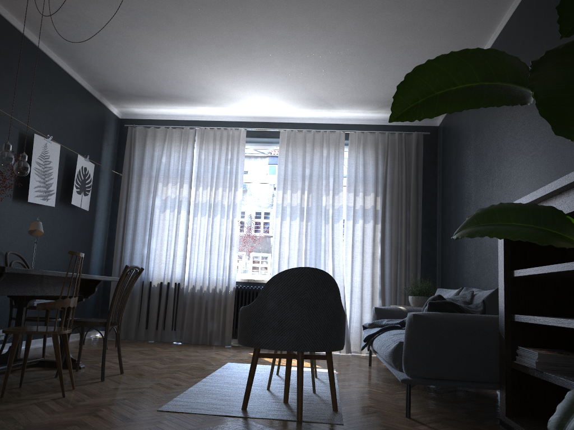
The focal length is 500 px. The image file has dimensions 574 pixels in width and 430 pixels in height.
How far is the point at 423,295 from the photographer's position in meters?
5.21

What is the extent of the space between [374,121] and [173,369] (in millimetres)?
4098

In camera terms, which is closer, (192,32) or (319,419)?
(319,419)

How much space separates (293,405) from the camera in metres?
2.98

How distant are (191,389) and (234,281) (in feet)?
9.73

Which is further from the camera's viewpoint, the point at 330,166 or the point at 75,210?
the point at 330,166

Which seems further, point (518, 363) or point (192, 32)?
point (192, 32)

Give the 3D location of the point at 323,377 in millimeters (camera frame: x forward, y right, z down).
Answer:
(4094, 302, 1271)

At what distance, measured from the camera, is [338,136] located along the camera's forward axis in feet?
20.8

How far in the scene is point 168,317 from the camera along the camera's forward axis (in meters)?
6.17

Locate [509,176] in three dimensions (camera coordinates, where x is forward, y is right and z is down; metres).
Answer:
(3.85, 1.72, -0.36)

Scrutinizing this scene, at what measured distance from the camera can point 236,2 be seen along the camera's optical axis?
406cm

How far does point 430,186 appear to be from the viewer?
638 centimetres

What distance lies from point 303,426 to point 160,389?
1.18 metres

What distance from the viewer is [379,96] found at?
576 centimetres

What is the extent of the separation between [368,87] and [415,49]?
0.93 metres

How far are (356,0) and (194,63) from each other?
6.45 ft

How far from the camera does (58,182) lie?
5.37 m

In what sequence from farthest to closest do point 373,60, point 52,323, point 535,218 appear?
point 52,323 → point 373,60 → point 535,218

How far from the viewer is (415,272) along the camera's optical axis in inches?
237

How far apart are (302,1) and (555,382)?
327cm

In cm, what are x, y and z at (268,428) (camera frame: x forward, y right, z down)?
(244, -9, 101)

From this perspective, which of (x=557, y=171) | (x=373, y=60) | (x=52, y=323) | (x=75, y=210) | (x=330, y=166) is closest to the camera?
(x=557, y=171)
